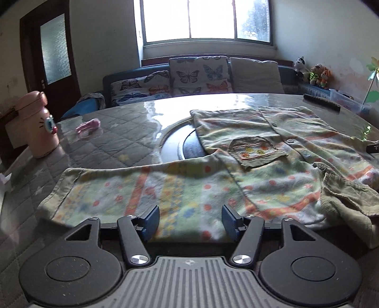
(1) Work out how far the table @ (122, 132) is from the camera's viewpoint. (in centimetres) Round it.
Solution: about 35 centimetres
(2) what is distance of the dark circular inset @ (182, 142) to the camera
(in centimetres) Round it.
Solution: about 30 centimetres
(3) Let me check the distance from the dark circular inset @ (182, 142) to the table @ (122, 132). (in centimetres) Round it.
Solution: about 14 centimetres
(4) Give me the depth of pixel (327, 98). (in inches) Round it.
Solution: about 51 inches
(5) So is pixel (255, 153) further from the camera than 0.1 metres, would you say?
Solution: yes
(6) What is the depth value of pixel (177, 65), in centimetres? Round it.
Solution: about 150 centimetres
